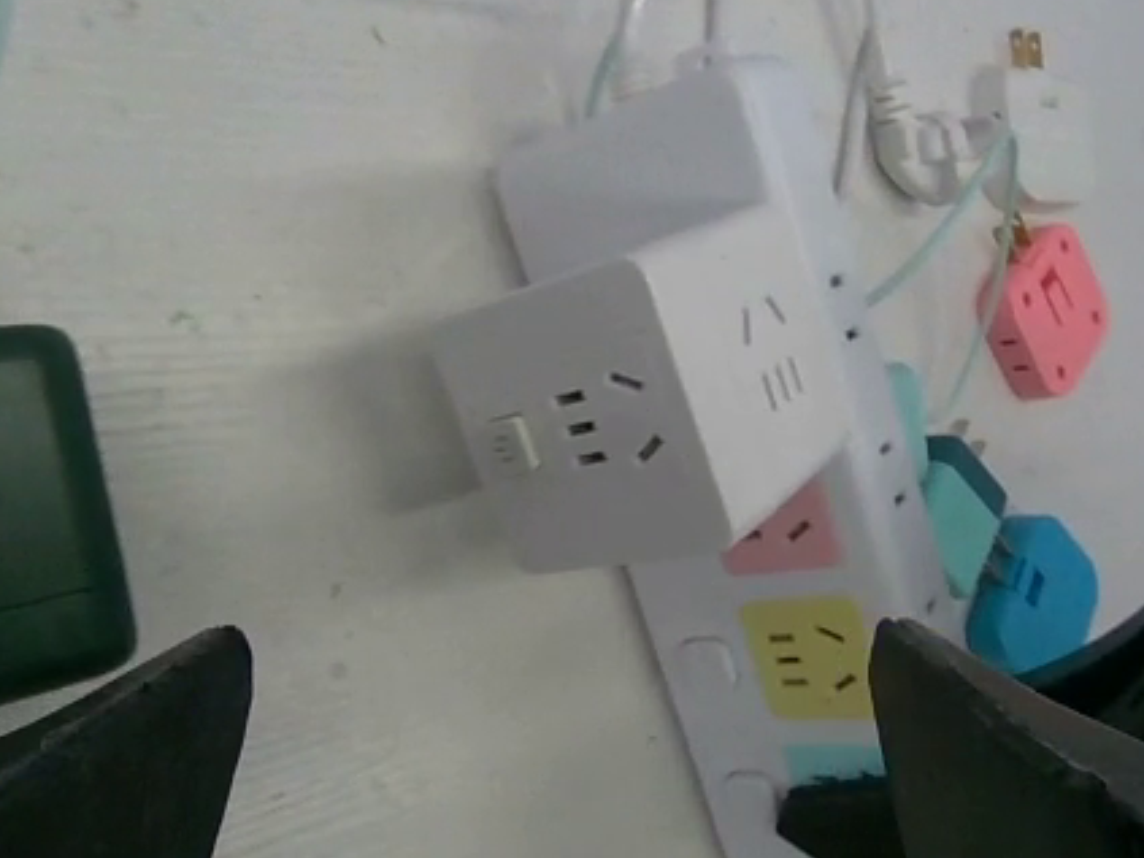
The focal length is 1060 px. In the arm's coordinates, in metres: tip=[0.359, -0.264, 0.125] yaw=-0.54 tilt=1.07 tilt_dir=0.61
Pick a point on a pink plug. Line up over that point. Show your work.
Pink plug: at (1050, 318)
Where the gripper would land: (283, 607)
Error right in the picture ≈ 0.302 m
Error up in the picture ≈ 0.107 m
Picture right, in the arm's axes = (cos(yaw), sin(yaw)) = (cos(-0.54), sin(-0.54)) = (0.858, -0.514)
Picture up, in the arm's axes = (-sin(yaw), cos(yaw)) = (0.514, 0.858)
Move = error right * picture right + error up * picture up = 0.302 * (0.858, -0.514) + 0.107 * (0.514, 0.858) = (0.314, -0.063) m
Goal = tip + move = (0.359, -0.264) + (0.314, -0.063) = (0.673, -0.327) m
Length of the move = sqrt(0.314^2 + (-0.063)^2) = 0.320 m
Lined up to begin with (within 0.02 m)? 0.320 >= 0.02, so no
